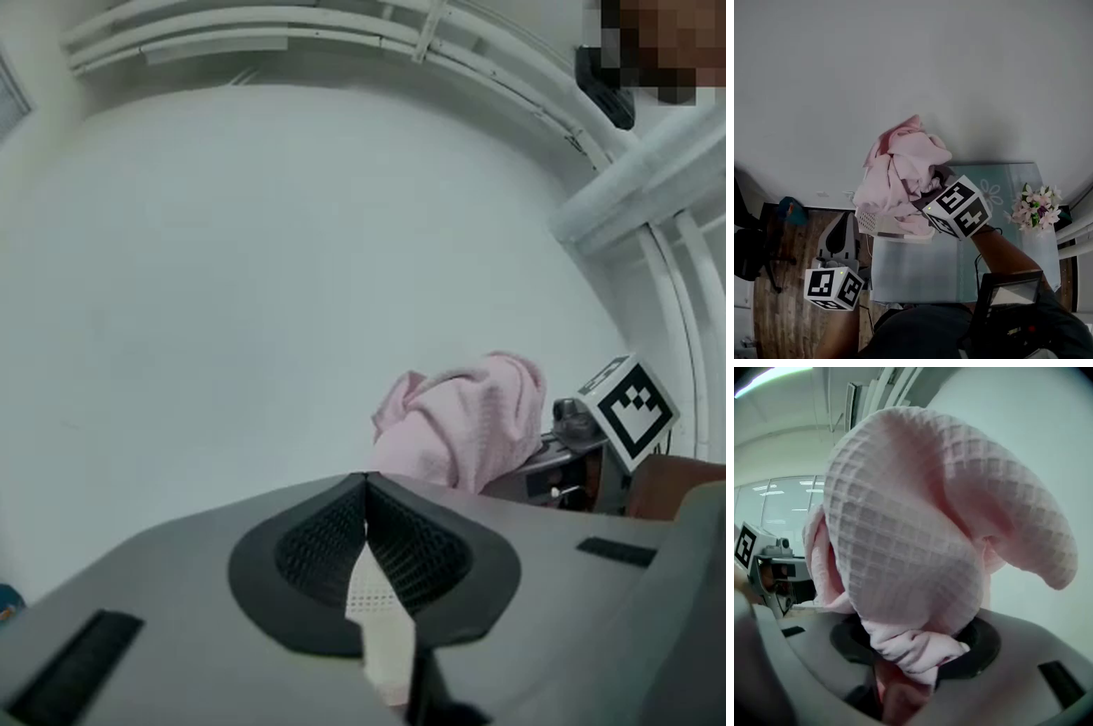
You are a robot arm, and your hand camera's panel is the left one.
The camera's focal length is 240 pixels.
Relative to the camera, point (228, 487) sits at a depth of 433 mm.
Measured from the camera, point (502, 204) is 759 mm away.
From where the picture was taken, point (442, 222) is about 664 mm away.
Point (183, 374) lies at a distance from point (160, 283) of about 244 mm.
